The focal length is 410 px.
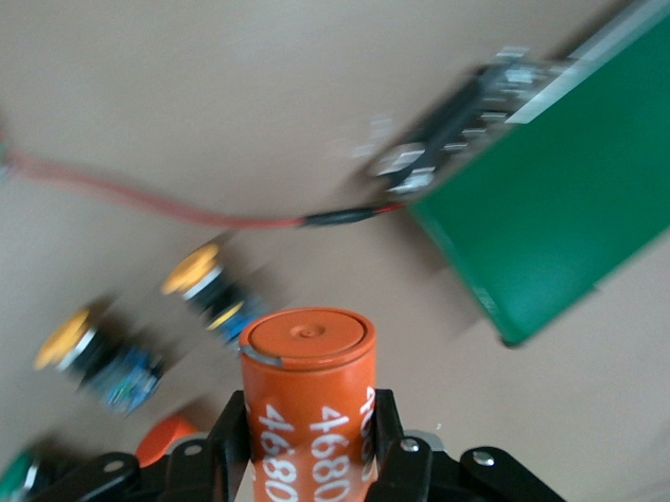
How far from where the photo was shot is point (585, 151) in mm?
259

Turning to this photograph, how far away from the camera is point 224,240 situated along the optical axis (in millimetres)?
307

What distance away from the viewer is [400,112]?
0.297 metres

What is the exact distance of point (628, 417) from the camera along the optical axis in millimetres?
484

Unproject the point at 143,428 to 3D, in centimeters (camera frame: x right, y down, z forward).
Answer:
(-16.6, 15.4, 35.3)

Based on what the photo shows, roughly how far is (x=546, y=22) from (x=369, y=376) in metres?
0.298

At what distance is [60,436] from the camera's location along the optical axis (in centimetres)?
34.0

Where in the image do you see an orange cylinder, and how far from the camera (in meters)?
(307, 359), 0.118 meters

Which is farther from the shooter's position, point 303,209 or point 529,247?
point 303,209

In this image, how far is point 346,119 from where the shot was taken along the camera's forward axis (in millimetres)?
292

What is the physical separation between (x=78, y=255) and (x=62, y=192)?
46 millimetres

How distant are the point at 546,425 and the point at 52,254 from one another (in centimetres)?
50.9

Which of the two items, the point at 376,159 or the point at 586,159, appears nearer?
the point at 586,159

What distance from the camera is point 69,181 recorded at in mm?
271

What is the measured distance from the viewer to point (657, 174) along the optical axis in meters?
0.274

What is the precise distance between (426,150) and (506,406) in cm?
32.1

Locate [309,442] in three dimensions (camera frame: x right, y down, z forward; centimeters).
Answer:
(-0.8, 5.7, 12.2)
